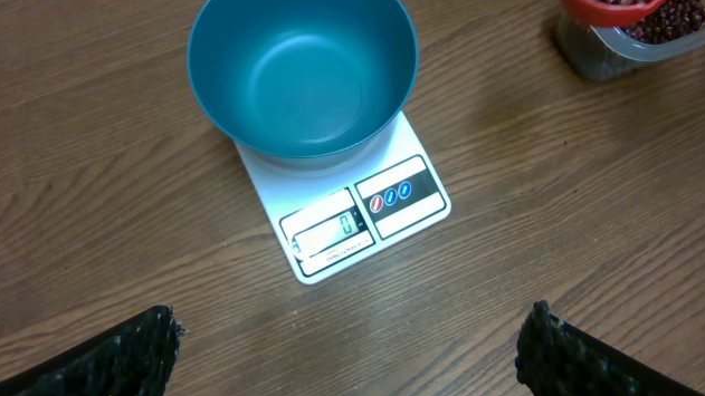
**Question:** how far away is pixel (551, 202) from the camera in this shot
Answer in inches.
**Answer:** 13.7 inches.

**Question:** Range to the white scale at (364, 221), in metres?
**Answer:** 0.319 metres.

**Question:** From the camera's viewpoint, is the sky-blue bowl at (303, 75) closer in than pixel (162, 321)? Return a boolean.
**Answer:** False

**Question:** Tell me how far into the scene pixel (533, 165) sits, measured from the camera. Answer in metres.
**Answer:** 0.357 metres.

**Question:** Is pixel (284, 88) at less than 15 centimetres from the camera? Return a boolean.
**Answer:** False

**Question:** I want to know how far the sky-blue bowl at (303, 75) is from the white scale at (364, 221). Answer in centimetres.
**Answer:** 14.2 centimetres.

